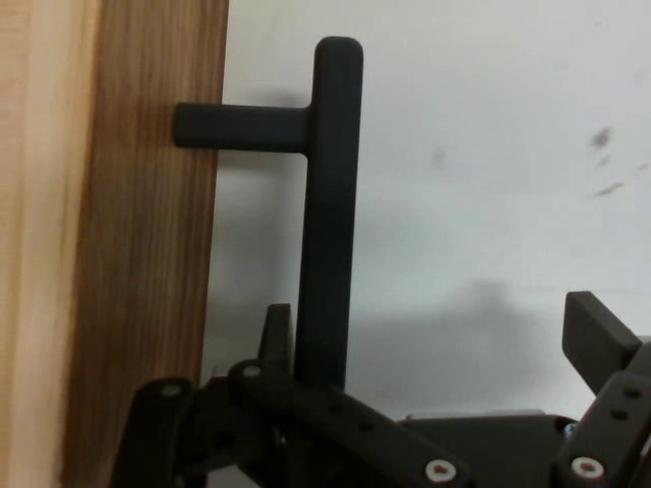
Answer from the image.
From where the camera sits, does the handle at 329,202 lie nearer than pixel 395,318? yes
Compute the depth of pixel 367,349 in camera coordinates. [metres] From the lens, pixel 367,349 is about 0.236 metres away.
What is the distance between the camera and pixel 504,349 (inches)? The range from the camera to pixel 504,349 is 9.1 inches.
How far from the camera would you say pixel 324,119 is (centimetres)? From where the picture was taken, pixel 324,119 is about 17.7 centimetres away.
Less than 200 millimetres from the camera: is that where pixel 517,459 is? yes
